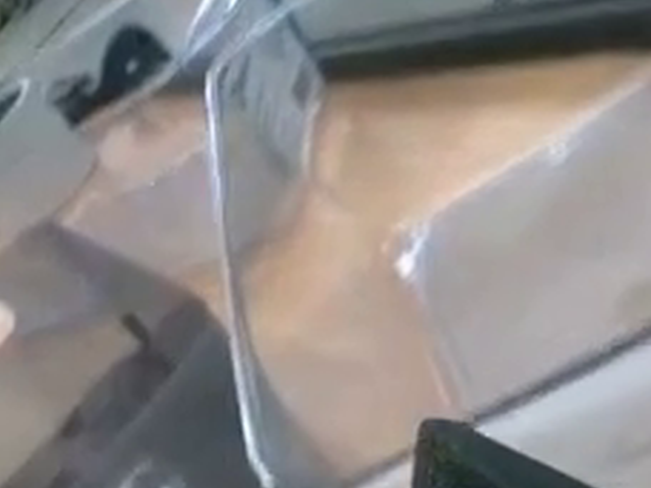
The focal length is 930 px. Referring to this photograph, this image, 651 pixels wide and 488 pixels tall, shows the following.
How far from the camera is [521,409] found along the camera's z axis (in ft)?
0.559

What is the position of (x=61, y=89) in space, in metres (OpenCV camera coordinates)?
(-0.218, -0.129, 0.754)

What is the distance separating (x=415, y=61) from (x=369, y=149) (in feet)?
0.220

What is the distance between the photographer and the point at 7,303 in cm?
41.8

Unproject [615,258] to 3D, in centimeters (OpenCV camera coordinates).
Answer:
(8.8, 0.5, 31.8)

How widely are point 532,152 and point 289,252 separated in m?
0.106

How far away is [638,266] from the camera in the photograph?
0.311 meters

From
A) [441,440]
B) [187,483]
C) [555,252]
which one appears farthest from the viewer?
[555,252]

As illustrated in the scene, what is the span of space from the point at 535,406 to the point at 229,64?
0.809ft

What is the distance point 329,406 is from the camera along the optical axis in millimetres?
336

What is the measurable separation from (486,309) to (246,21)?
0.198 meters

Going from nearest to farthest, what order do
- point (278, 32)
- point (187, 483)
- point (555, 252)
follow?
point (187, 483), point (555, 252), point (278, 32)

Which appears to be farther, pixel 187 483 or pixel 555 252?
pixel 555 252

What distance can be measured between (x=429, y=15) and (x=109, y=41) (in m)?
0.370

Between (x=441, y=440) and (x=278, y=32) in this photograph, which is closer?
(x=441, y=440)

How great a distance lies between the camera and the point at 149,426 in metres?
0.254

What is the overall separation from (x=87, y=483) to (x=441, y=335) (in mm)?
140

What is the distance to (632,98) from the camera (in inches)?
14.79

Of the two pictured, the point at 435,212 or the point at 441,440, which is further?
the point at 435,212

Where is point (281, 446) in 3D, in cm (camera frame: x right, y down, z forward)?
(-0.9, 4.2, 19.2)

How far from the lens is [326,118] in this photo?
48.8 cm

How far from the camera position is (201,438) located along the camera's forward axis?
266 millimetres

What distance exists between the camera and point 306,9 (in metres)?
0.542
